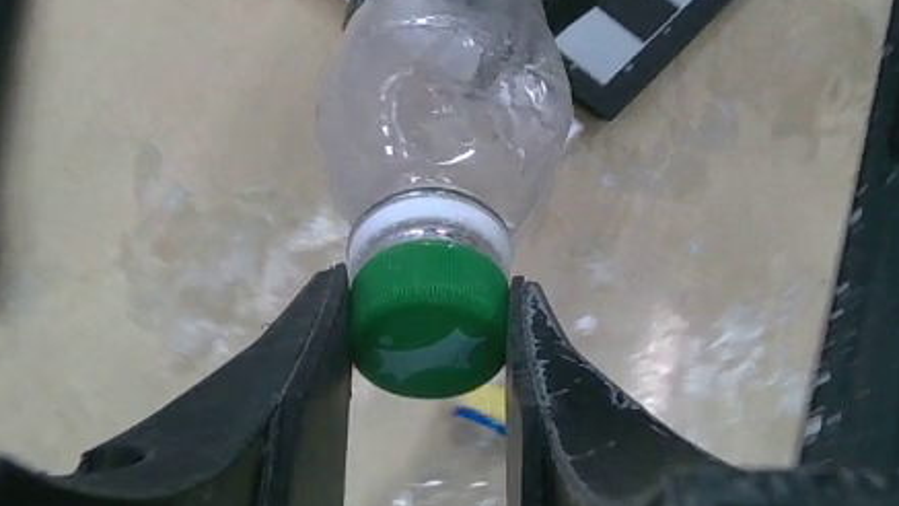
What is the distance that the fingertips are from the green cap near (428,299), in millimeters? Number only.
15
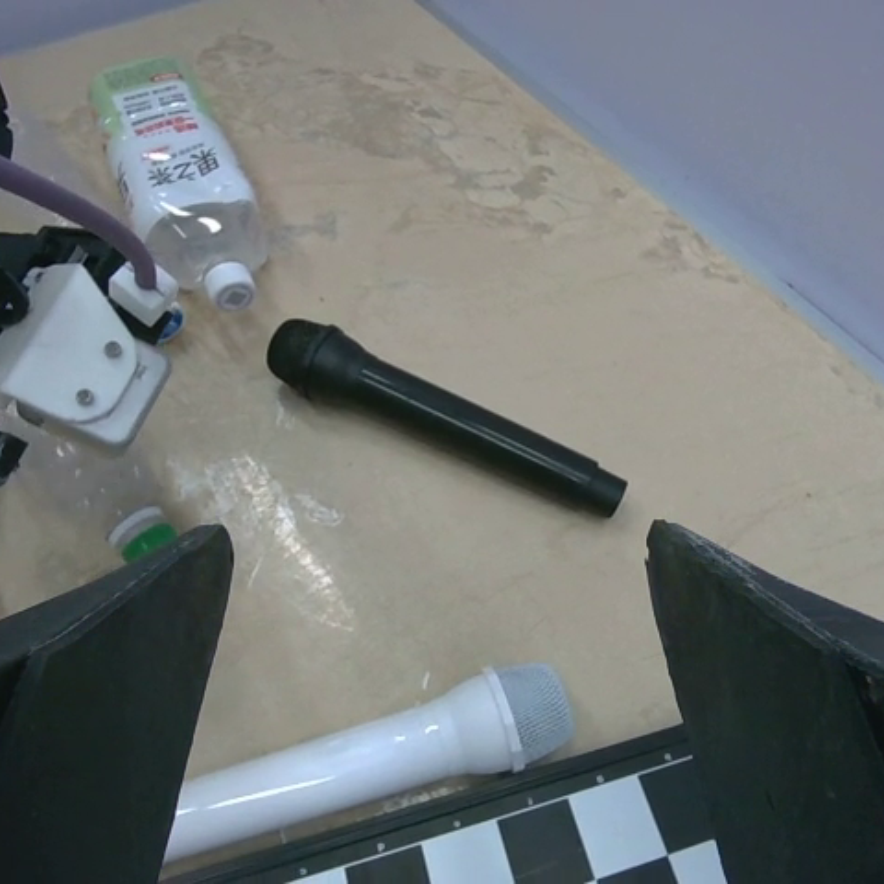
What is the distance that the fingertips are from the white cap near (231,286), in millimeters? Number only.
356
